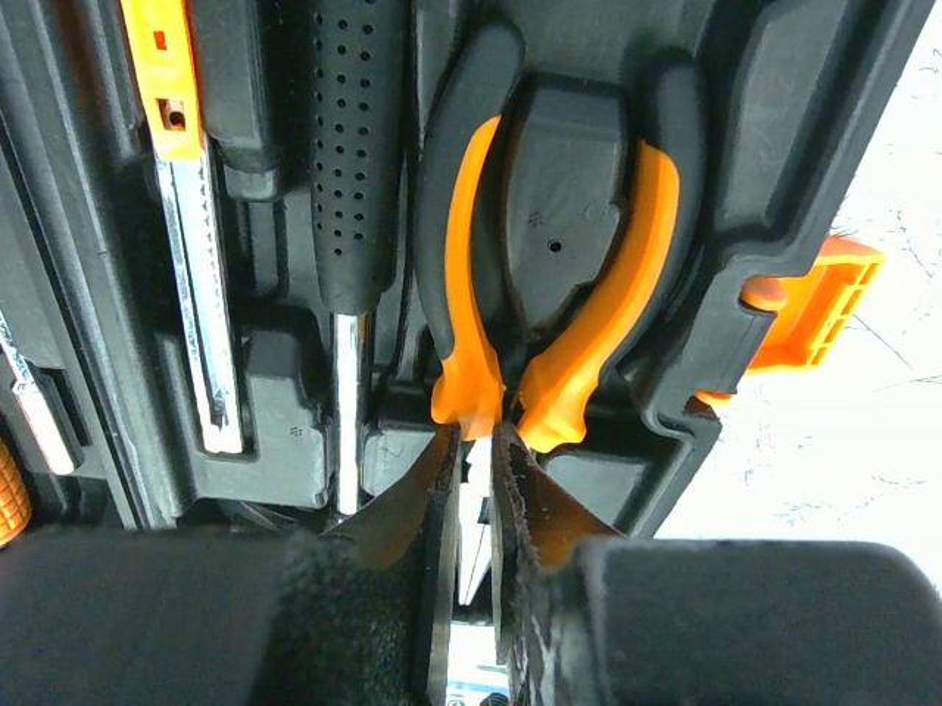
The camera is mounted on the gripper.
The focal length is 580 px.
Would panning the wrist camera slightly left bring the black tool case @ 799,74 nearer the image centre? no
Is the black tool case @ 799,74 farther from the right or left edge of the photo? left
